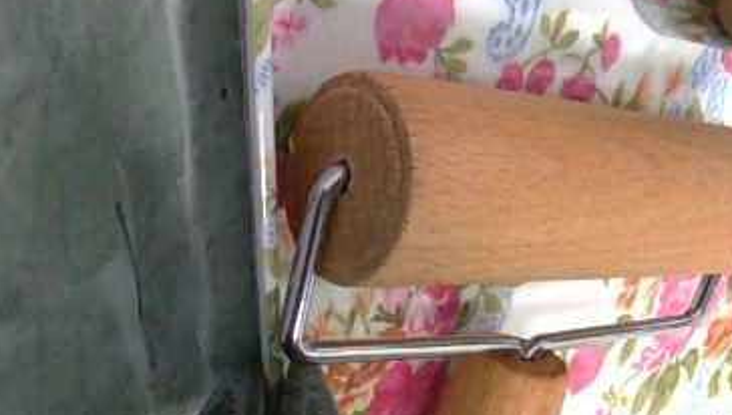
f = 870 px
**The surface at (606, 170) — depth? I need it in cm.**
13.6

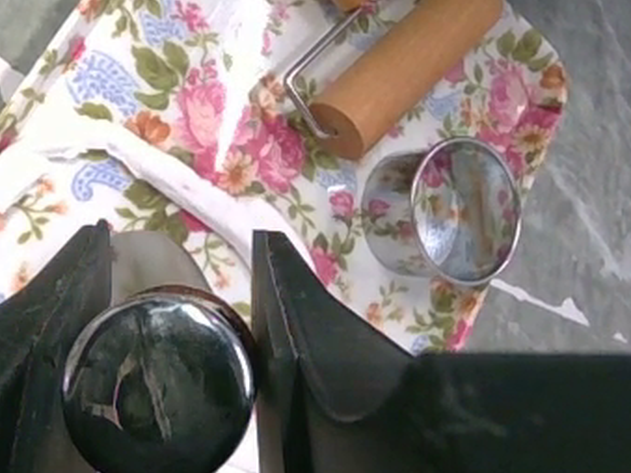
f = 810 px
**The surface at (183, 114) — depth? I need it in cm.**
30.7

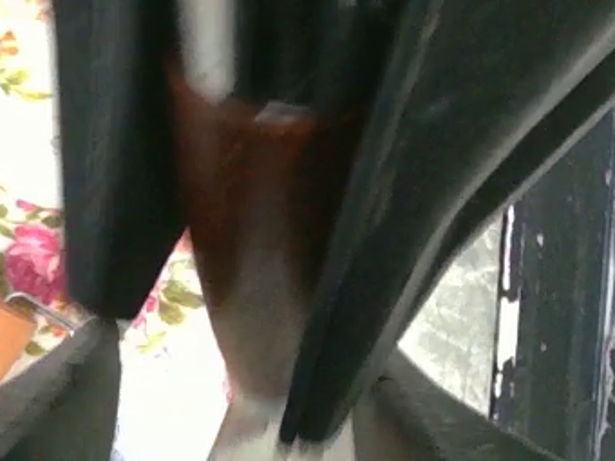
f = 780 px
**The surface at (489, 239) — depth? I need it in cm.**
38.1

